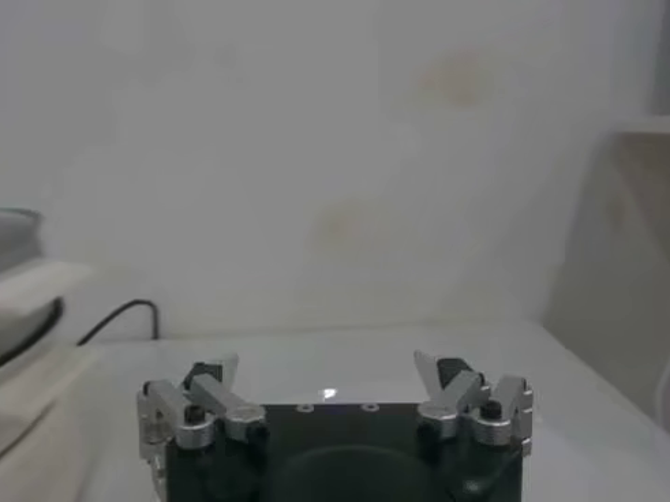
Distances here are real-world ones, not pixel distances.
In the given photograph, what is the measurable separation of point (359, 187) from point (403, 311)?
18.3 cm

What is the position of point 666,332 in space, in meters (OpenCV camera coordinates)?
(0.464, 0.114, 0.653)

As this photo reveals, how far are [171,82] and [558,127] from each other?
0.49m

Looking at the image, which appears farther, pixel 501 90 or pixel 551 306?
pixel 551 306

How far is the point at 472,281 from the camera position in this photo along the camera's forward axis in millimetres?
626

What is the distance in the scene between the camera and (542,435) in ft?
1.32

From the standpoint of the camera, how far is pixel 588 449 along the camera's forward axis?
386 mm

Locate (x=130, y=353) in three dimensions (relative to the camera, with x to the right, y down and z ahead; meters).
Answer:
(-0.271, 0.136, 0.574)

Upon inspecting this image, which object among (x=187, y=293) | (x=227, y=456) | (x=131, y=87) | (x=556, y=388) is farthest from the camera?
(x=187, y=293)

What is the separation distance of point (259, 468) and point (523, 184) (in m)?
0.56

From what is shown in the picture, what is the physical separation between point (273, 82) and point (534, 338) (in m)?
0.46

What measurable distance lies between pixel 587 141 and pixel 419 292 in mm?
285

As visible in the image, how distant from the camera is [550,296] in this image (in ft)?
2.09

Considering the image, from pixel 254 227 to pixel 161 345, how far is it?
0.20m

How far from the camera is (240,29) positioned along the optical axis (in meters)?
0.53

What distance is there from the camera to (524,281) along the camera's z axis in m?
0.63

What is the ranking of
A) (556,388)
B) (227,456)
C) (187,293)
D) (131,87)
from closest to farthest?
(227,456)
(556,388)
(131,87)
(187,293)

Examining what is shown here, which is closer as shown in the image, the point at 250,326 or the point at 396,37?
the point at 396,37

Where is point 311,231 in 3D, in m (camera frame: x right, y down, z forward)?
(-0.032, -0.026, 0.595)

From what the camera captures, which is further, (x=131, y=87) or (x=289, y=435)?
(x=131, y=87)

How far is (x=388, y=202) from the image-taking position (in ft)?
1.95

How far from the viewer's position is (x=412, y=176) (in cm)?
58.7

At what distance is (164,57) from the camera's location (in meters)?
0.54
